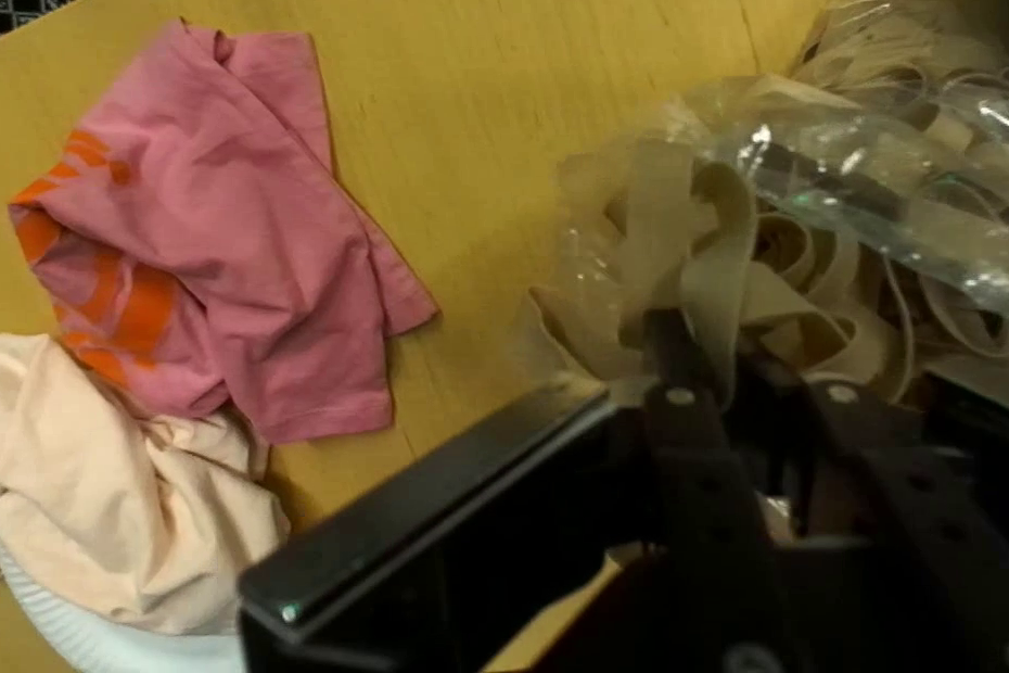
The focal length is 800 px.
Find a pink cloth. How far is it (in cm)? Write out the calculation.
Location: (234, 289)
Endpoints: (128, 66), (303, 439)
Span in the image = √((303 - 128)² + (439 - 66)²) = 412 px
True span ≈ 20.7 cm
Depth = focal length · true span / span in the image = 800 · 20.7 / 412 = 40.2 cm
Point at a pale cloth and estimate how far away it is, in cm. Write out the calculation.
Location: (124, 497)
Endpoints: (59, 595), (138, 420)
Span in the image = √((138 - 59)² + (595 - 420)²) = 192 px
True span ≈ 10.5 cm
Depth = focal length · true span / span in the image = 800 · 10.5 / 192 = 43.8 cm
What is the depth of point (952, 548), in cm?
8.1
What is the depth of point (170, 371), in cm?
40.9
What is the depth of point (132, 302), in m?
0.380
